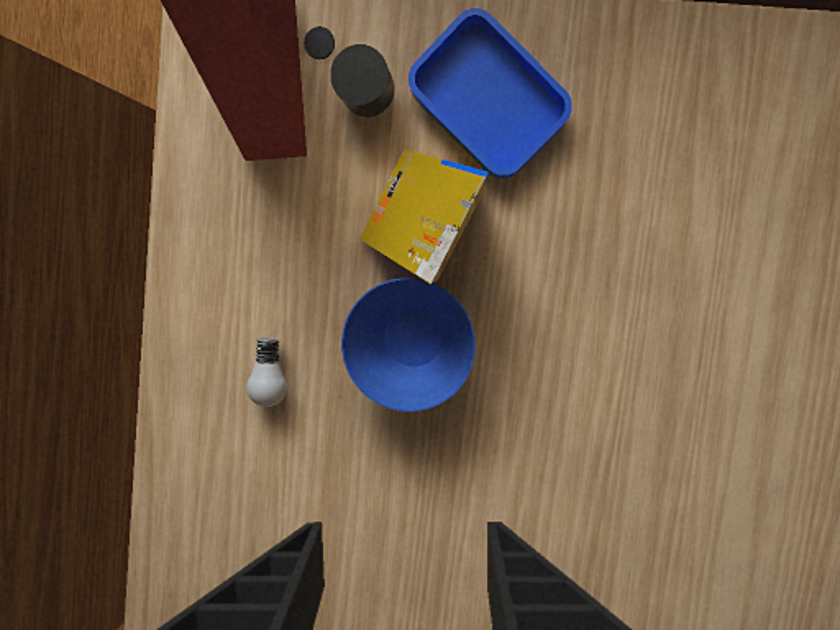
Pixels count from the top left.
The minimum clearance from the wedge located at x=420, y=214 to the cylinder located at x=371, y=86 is 2.9 centimeters.
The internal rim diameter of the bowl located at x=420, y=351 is 8.4 centimeters.
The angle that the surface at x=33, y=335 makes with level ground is 90 degrees.
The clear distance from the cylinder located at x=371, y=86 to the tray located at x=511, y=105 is 1.1 centimeters.
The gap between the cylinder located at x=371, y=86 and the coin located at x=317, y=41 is 1.6 centimeters.
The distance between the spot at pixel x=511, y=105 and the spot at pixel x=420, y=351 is 18.0 centimeters.
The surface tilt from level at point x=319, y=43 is 0 degrees.
